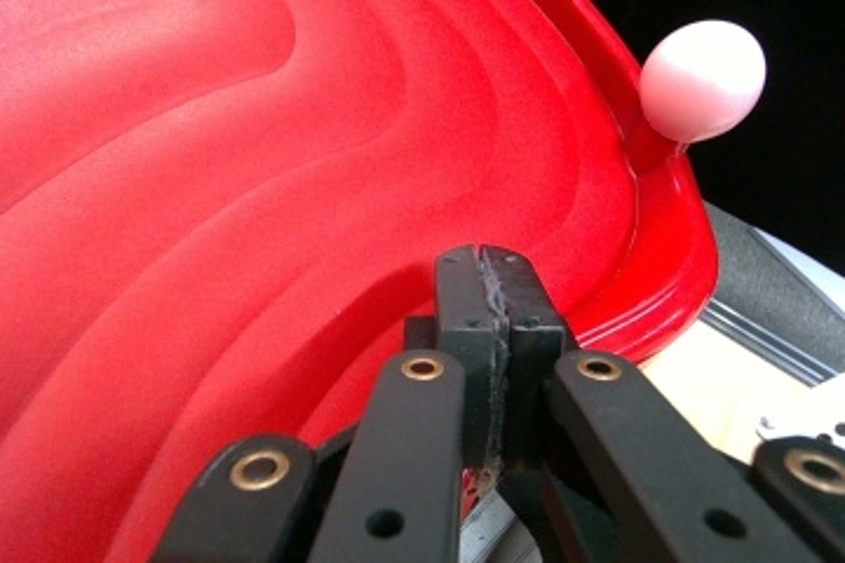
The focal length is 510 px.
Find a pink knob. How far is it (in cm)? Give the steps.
Pixel: (705, 76)
Opposite edges: (662, 41), (740, 119)
Apparent span = sqrt((740 - 662)**2 + (119 - 41)**2) = 110 px
Actual span ~ 3.0 cm
Distance = focal length * actual span / apparent span = 510 * 3.0 / 110 = 13.9 cm
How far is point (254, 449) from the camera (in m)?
0.061
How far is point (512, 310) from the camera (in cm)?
8.4
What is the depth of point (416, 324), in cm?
9.6
